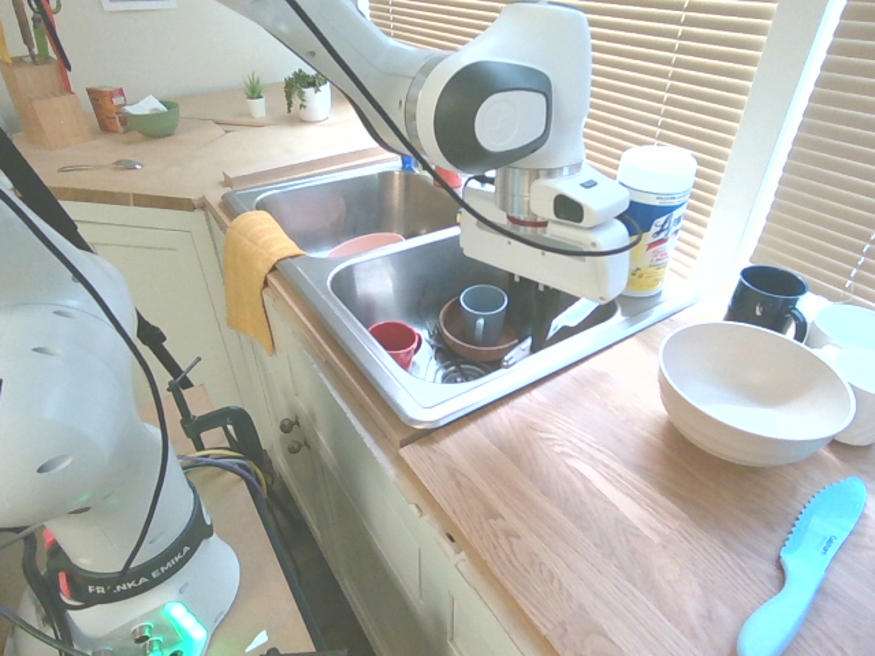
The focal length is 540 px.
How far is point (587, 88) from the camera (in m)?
0.479
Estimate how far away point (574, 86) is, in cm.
46.6
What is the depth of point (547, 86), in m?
0.435
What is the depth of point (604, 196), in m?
0.495
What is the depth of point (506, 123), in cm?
42.8
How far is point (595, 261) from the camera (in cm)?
50.6
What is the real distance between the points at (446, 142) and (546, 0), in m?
0.147
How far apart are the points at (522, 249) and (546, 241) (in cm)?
3.3
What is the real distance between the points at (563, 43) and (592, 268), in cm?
19.6
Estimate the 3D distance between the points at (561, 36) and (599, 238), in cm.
17.2
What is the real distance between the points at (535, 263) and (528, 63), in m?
0.201
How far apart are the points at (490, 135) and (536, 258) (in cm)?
17.5
